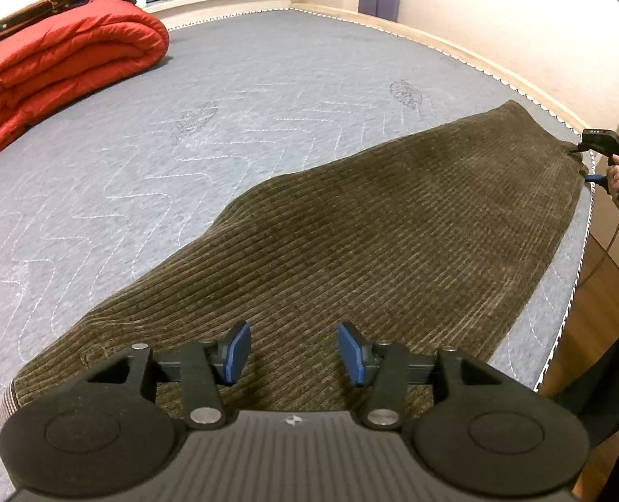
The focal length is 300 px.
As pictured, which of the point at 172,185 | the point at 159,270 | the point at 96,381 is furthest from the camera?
the point at 172,185

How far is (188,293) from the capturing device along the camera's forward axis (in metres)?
0.188

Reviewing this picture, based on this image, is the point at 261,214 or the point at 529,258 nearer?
the point at 261,214

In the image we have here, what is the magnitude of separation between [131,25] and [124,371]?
772mm

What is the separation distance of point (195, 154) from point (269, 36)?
71.8 centimetres

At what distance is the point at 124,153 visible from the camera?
358 millimetres

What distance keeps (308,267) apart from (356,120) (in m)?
0.304

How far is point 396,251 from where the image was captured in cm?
24.3

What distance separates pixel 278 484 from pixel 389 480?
2.0cm

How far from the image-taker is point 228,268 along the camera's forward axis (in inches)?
7.95

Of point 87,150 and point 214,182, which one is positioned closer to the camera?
point 214,182

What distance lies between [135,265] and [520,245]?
0.390 m

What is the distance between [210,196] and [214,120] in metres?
0.177

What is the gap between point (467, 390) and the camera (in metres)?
0.063

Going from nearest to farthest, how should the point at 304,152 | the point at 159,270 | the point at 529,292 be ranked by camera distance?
the point at 159,270 < the point at 529,292 < the point at 304,152

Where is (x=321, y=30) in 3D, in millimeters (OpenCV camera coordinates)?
(51, -779, 863)

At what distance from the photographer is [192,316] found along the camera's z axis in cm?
18.1

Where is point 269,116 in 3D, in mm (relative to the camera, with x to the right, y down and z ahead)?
(-59, -201, 418)

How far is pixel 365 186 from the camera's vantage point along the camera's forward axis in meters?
0.266

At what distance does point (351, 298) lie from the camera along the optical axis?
0.694 ft

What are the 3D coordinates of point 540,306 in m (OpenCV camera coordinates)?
(0.232, 0.054, 0.234)

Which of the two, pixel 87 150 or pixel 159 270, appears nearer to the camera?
pixel 159 270

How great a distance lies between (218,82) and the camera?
514 mm
